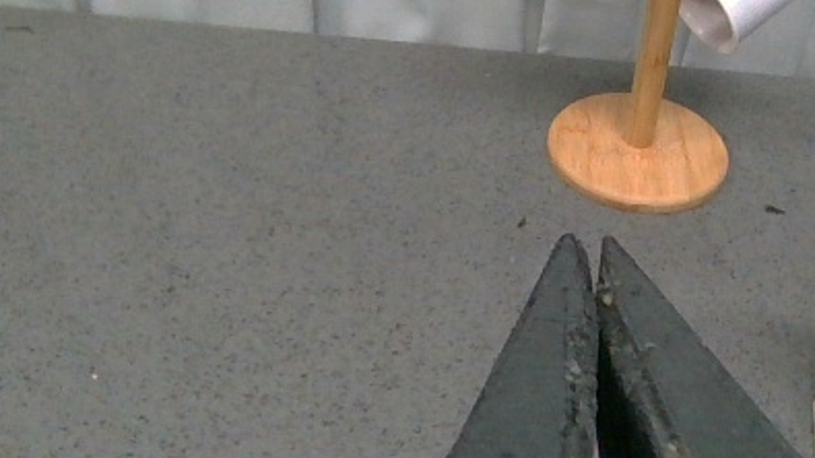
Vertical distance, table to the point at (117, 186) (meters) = 0.000
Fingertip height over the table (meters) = 0.285
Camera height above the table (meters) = 0.356
